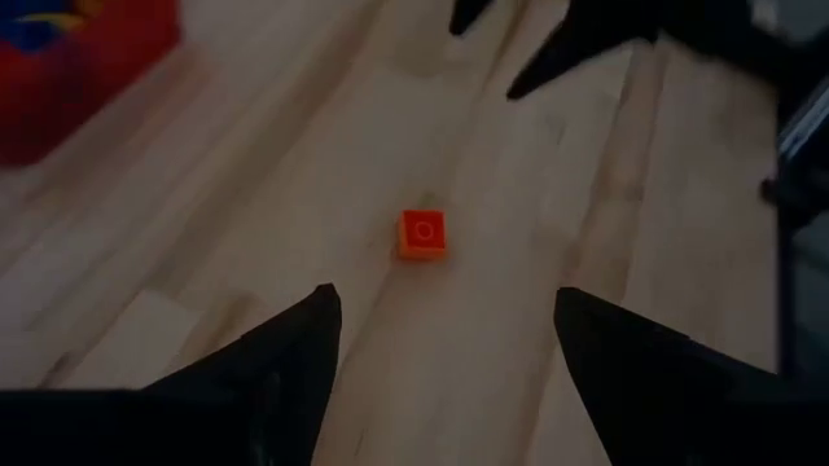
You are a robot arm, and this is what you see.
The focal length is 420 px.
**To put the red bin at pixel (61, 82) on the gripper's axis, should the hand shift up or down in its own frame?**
Up

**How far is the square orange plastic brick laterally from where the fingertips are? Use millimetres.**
8 mm left

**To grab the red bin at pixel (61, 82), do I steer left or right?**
Left

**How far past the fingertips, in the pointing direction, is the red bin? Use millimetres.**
181 mm

